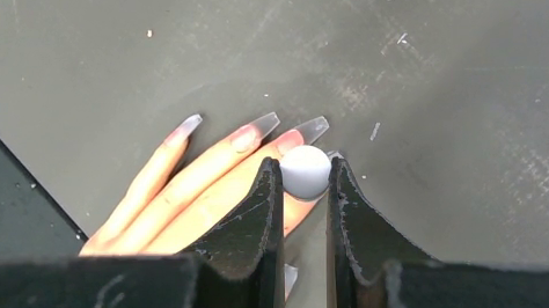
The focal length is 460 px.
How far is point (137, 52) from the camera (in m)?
0.21
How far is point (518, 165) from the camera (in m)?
0.17
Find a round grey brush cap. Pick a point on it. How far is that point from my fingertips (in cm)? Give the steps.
Where the fingertips would meet: pixel (311, 168), depth ~ 14.9 cm
Round grey brush cap: pixel (306, 166), depth ~ 13.1 cm
Forward = object depth - fingertip depth = 13.1 - 14.9 = -1.8 cm
Right of the fingertips ~ -0.1 cm
Down from the fingertips ~ -0.3 cm
Total distance = sqrt(forward**2 + right**2 + down**2) = sqrt((-1.8)**2 + (-0.1)**2 + (-0.3)**2) = 1.8 cm
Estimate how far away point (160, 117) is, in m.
0.21
